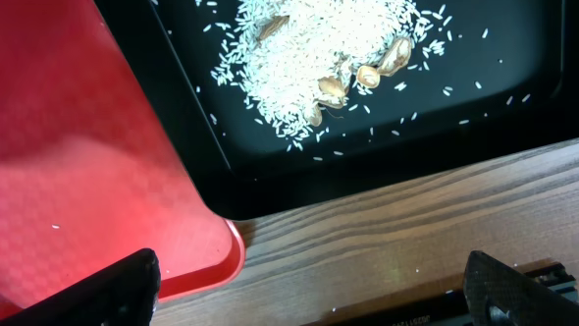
The plain brown expanse, left of the hand or right of it?
(A) left (B) right
(B) right

Tell the distance of the fingers tips to the black tray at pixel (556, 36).
(A) 0.218m (B) 0.346m
(A) 0.218m

Tell me the along-axis distance from the gripper's tips to the plain brown expanse.
(A) 0.147m (B) 0.070m
(A) 0.147m

